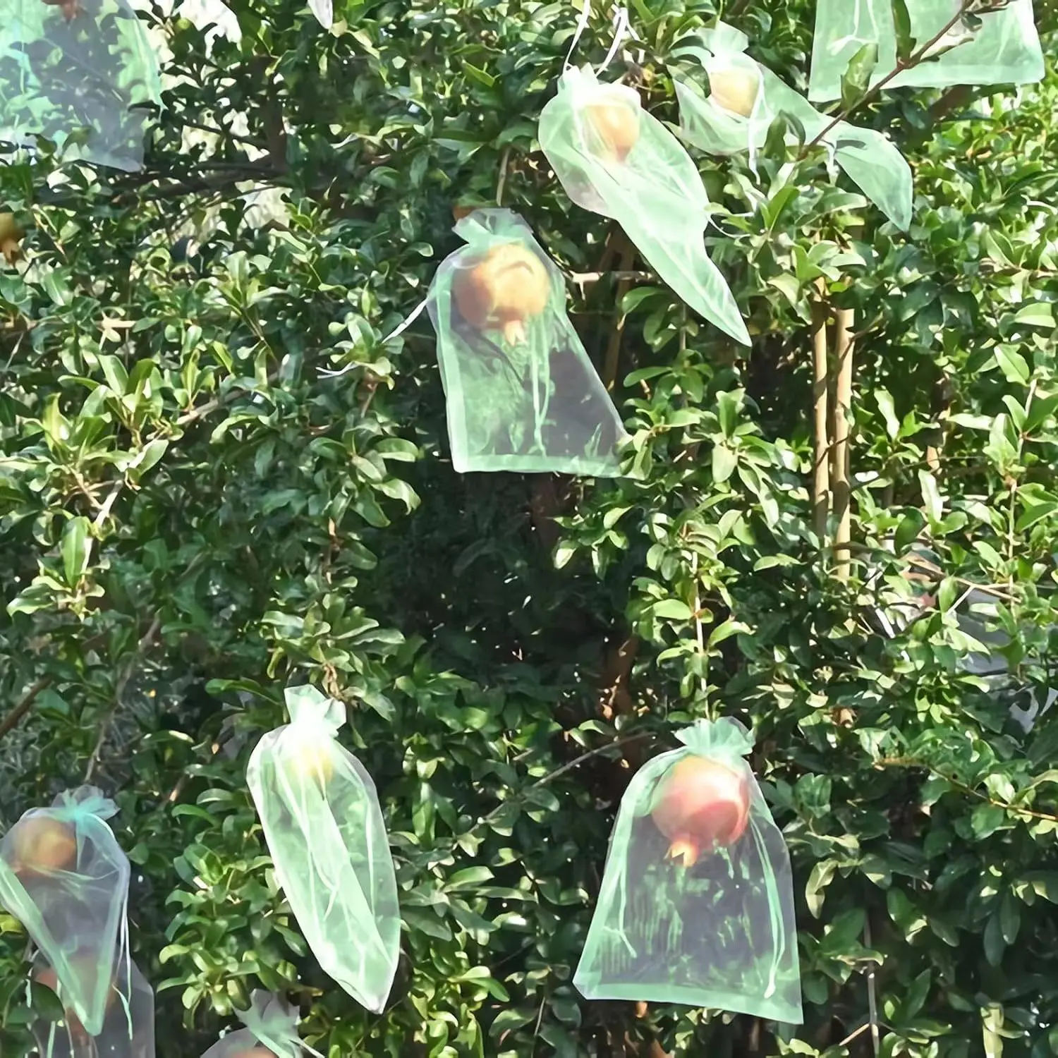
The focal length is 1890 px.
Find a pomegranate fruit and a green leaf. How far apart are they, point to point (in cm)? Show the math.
Pomegranate fruit: at (700, 807), depth ≈ 150.6 cm
Green leaf: at (76, 549), depth ≈ 159.0 cm
Gap across the image ≈ 55.7 cm
Depth gap = 159.0 − 150.6 = 8.4 cm
Total distance = √(gap across the image² + depth gap²) = √(55.7² + 8.4²) = 56.3 cm
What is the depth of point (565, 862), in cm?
175.7
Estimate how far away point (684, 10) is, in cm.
157.4
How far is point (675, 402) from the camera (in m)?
1.61
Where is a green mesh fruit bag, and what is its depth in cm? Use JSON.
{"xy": [329, 846], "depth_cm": 153.1}
